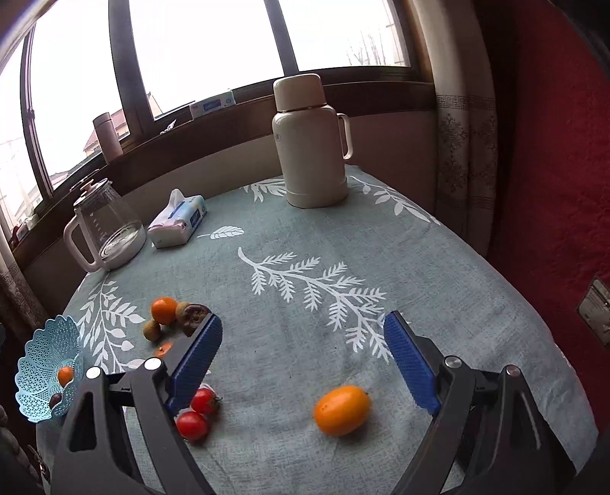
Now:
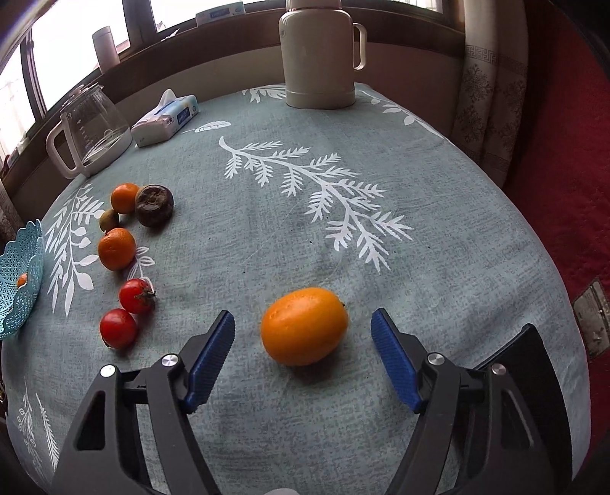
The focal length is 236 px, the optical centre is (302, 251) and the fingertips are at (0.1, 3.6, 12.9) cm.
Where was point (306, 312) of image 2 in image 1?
[344, 402]
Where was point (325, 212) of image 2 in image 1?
[343, 321]
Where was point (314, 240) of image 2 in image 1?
[338, 345]
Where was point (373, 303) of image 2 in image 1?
[386, 386]
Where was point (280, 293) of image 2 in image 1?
[321, 388]
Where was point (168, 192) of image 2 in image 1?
[207, 310]
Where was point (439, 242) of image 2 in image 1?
[431, 328]
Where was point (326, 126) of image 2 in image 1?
[329, 231]
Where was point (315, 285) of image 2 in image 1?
[344, 380]
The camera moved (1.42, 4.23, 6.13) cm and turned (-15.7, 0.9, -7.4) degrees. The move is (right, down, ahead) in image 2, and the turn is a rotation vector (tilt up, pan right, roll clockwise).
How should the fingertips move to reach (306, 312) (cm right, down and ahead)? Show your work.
In image 1: (344, 402)
Lens distortion: too large to triangulate
Depth by eye ≈ 10.4 cm
Right of the camera = (x − centre x) × depth ÷ focal length = (306 − 302) × 10.4 ÷ 236 = 0.2 cm
Down from the camera = (y − centre y) × depth ÷ focal length = (312 − 251) × 10.4 ÷ 236 = 2.7 cm
Offset = (right, down, depth) − fingertips = (0.2, 2.7, 10.4) − (0.1, 3.6, 12.9) = (0.1, -0.9, -2.5) cm
Between the fingers? maybe
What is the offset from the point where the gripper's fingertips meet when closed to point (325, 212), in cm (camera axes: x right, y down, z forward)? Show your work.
In image 1: (343, 321)
Lens distortion: too large to triangulate
Depth by eye ≈ 18.4 cm
Right of the camera = (x − centre x) × depth ÷ focal length = (325 − 302) × 18.4 ÷ 236 = 1.8 cm
Down from the camera = (y − centre y) × depth ÷ focal length = (212 − 251) × 18.4 ÷ 236 = -3.0 cm
Offset = (right, down, depth) − fingertips = (1.8, -3.0, 18.4) − (0.1, 3.6, 12.9) = (1.7, -6.6, 5.5) cm
Between the fingers? no
